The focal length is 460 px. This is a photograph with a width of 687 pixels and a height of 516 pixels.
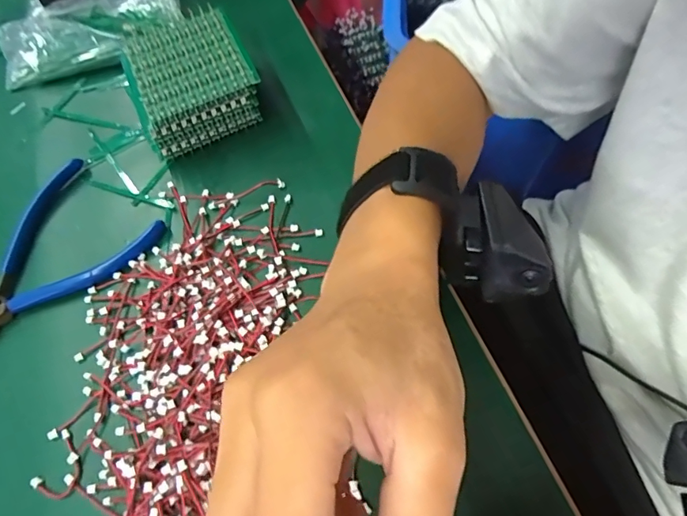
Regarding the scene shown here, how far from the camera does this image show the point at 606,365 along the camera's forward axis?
1.207ft

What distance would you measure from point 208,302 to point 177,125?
12.7 cm

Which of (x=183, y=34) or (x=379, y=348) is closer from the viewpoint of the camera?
(x=379, y=348)

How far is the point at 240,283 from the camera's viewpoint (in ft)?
0.927

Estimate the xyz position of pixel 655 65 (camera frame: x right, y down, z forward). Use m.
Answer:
(0.163, -0.102, 0.251)

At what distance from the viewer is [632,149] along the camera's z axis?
0.959 ft

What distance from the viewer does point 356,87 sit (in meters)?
0.714

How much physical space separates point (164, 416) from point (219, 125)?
19.9cm

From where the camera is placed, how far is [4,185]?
1.177m

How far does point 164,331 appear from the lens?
272 millimetres

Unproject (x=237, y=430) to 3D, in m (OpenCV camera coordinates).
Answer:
(-0.032, 0.051, 0.140)

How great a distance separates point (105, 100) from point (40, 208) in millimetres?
129

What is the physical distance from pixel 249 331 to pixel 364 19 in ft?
2.196

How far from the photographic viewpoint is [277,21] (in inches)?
16.39

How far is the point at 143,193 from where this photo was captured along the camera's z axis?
331 millimetres

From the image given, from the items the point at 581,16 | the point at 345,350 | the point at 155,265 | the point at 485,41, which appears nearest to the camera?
the point at 345,350

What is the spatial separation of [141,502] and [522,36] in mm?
325

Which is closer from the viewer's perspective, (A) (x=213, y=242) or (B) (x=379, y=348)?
(B) (x=379, y=348)

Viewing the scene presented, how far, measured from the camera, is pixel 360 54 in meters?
0.728

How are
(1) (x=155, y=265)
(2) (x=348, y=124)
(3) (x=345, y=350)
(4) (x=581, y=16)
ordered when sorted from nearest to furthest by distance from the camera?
(3) (x=345, y=350) < (4) (x=581, y=16) < (1) (x=155, y=265) < (2) (x=348, y=124)

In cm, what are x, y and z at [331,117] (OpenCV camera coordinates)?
(-1.1, -11.3, 36.6)

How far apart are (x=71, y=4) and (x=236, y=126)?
27.6 cm
